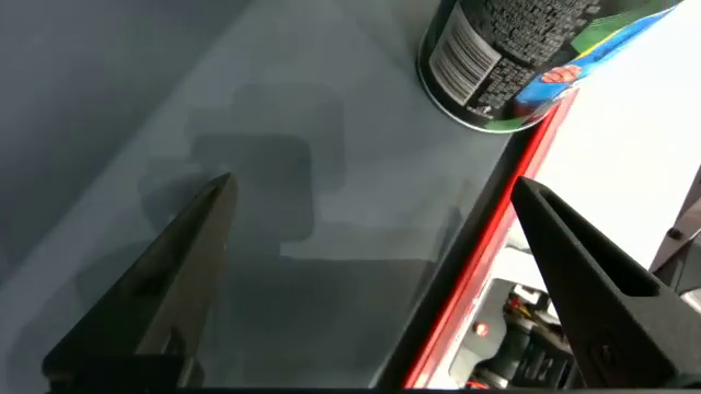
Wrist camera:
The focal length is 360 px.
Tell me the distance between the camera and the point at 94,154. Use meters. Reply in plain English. From the viewpoint of this photo, the point at 94,154 is 0.154 m away.
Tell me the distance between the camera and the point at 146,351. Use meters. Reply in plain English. From the viewpoint of this photo, the point at 146,351 is 0.068 m away.
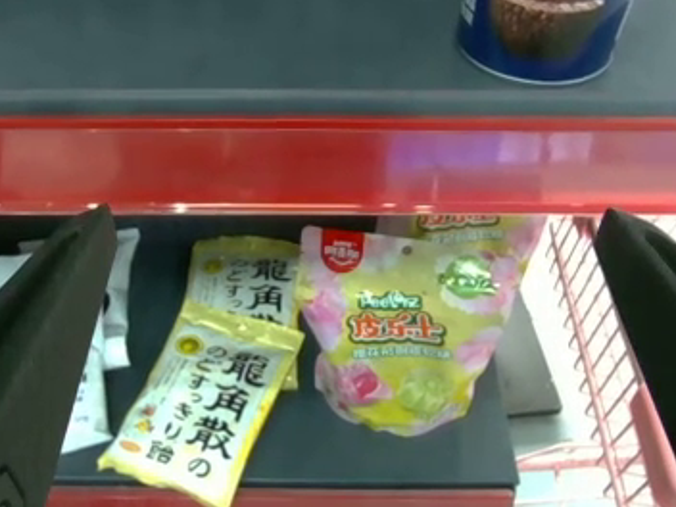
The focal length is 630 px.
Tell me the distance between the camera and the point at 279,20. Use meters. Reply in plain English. From the viewpoint of this photo, the point at 279,20 is 0.285 m away.
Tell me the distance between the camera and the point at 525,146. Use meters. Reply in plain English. From the viewpoint of this photo, the point at 525,146 is 0.250 m away.
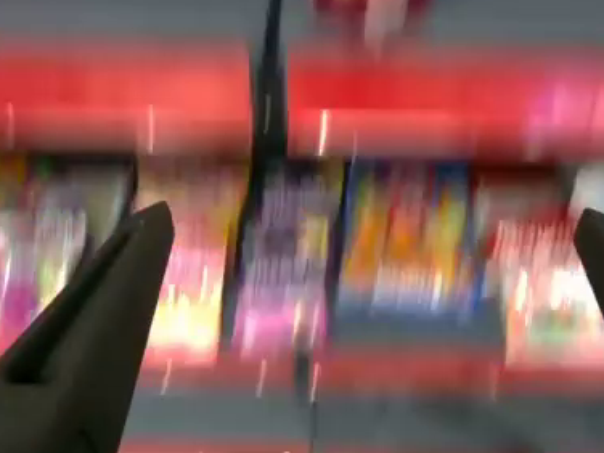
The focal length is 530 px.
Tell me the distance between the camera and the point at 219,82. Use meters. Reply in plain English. From the viewpoint of this photo, the point at 219,82 is 0.262 m away.
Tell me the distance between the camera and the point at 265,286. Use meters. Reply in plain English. From the viewpoint of this photo, the point at 265,286 is 0.590 m away.
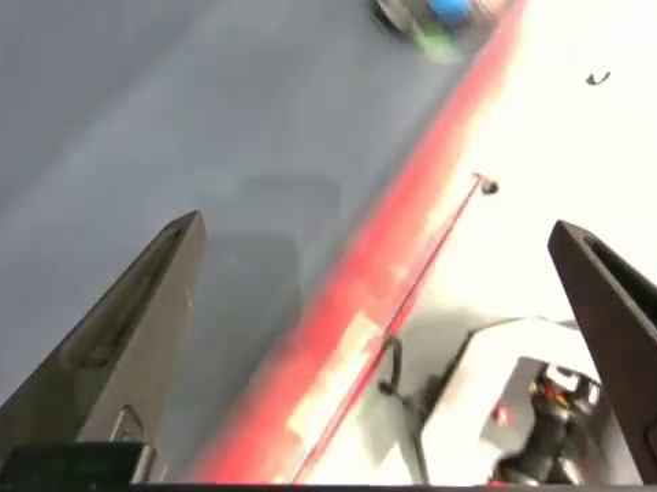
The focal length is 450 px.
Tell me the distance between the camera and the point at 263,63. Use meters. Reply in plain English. From the viewpoint of this photo, the point at 263,63 is 0.252 m away.
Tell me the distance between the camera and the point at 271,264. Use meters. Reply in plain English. From the viewpoint of this photo, the point at 271,264 is 0.206 m away.
